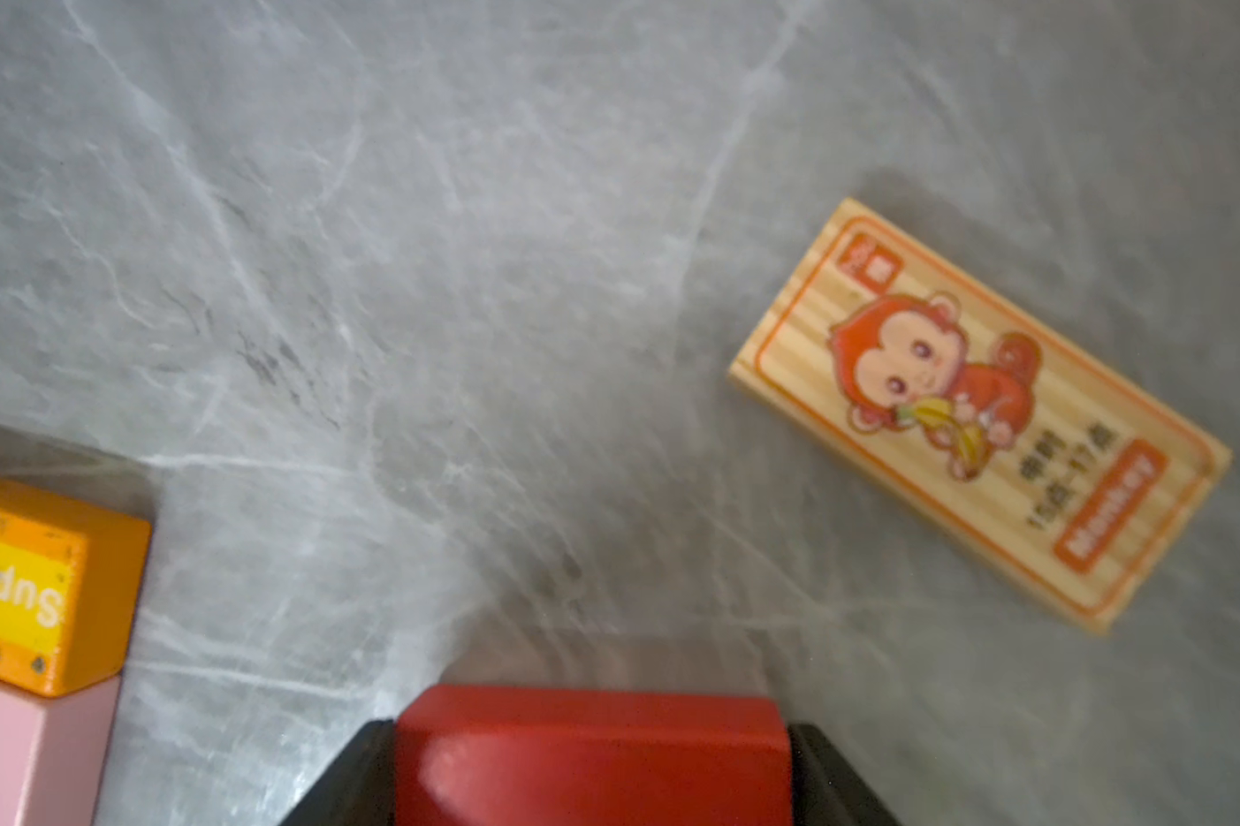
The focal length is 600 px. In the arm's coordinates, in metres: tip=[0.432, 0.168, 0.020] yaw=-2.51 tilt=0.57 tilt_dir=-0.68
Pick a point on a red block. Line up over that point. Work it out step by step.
Red block: pixel (594, 815)
Spot straight below the gripper: (595, 758)
Gap right in the picture ≈ 0.002 m
Gap up in the picture ≈ -0.003 m
Picture right, in the arm's axes = (cos(yaw), sin(yaw)) = (cos(-2.51), sin(-2.51)) = (-0.807, -0.590)
Picture up, in the arm's axes = (-sin(yaw), cos(yaw)) = (0.590, -0.807)
Move = gap right × picture right + gap up × picture up = 0.002 × (-0.807, -0.590) + (-0.003) × (0.590, -0.807) = (-0.003, 0.001) m
Goal = tip + move = (0.432, 0.168) + (-0.003, 0.001) = (0.429, 0.169) m
Length of the move = √((-0.003)² + 0.001²) = 0.003 m
Already lined up (within 0.02 m)? 0.003 < 0.02, so yes
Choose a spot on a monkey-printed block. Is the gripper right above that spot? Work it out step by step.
Monkey-printed block: pixel (1036, 455)
Spot straight below the gripper: (595, 758)
Gap right in the picture ≈ 0.062 m
Gap up in the picture ≈ 0.045 m
Picture right, in the arm's axes = (cos(yaw), sin(yaw)) = (cos(-2.51), sin(-2.51)) = (-0.807, -0.590)
Picture up, in the arm's axes = (-sin(yaw), cos(yaw)) = (0.590, -0.807)
Move = gap right × picture right + gap up × picture up = 0.062 × (-0.807, -0.590) + 0.045 × (0.590, -0.807) = (-0.023, -0.073) m
Goal = tip + move = (0.432, 0.168) + (-0.023, -0.073) = (0.409, 0.095) m
Length of the move = √((-0.023)² + (-0.073)²) = 0.077 m
Lined up (within 0.02 m)? 0.077 ≥ 0.02, so no
